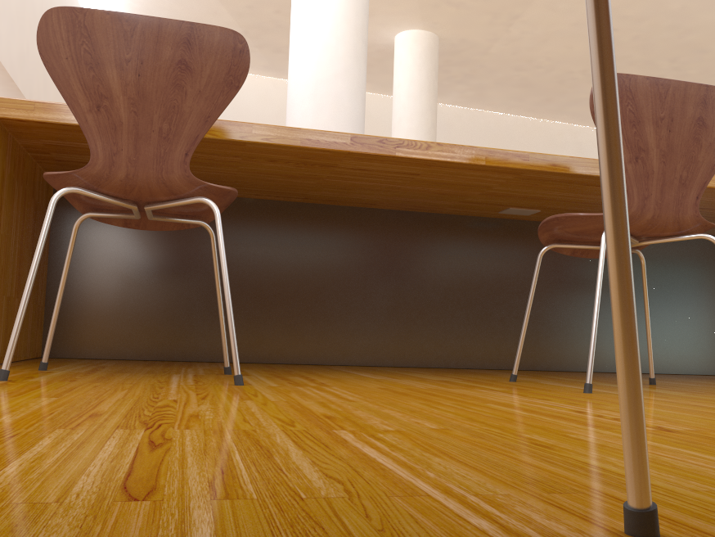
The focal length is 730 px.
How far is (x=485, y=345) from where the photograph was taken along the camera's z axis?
2628 millimetres

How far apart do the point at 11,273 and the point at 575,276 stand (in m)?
1.92

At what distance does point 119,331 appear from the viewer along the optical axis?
2.35 metres

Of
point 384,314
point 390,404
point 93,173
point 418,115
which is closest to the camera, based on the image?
point 390,404

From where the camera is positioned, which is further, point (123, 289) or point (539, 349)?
point (539, 349)

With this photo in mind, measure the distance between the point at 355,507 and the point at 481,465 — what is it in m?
0.18

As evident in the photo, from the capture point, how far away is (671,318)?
281 centimetres

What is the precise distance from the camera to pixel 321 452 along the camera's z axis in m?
0.60

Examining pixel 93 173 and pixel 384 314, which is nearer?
pixel 93 173

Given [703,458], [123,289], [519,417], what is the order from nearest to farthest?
[703,458], [519,417], [123,289]

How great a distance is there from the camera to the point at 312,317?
2.49 m

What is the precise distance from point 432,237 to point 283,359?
2.26 ft

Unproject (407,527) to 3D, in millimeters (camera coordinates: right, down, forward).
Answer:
(26, 132, 369)

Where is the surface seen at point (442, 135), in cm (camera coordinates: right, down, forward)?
(102, -158, 866)

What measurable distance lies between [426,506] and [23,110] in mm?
1549

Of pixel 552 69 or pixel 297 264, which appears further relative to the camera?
pixel 552 69

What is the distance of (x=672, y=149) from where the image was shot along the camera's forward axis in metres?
1.59

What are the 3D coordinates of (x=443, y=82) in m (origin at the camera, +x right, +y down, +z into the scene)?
(0.96, -2.06, 8.03)

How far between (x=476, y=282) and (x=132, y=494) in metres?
2.29

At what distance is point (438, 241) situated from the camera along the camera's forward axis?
2.62 m

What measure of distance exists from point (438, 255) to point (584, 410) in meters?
1.56

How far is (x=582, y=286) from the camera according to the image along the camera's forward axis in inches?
108

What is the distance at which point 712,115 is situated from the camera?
162 centimetres
